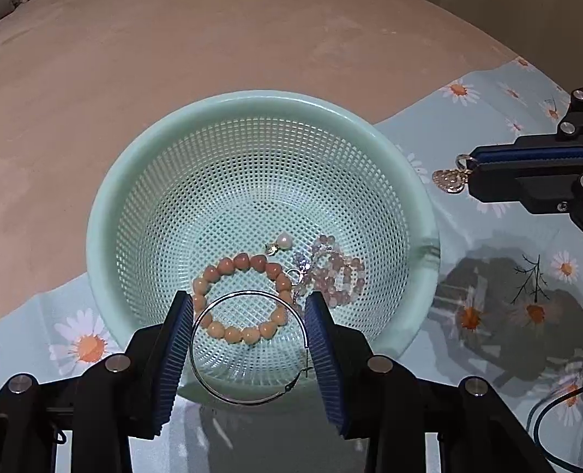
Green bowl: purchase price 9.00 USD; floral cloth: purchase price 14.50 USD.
Estimate how far the point at (x=450, y=180) lies from the point at (x=311, y=225) in the physical scene.
=> 15.6 cm
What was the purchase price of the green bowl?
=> 9.00 USD
From this vantage point, how far off is the point at (x=226, y=49)?
=> 38.6 cm
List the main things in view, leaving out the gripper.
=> green bowl, beaded jewelry, floral cloth, brown surface
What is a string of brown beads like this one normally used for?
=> Wearing as jewelry
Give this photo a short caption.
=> Gripper reaching for beads in a green bowl
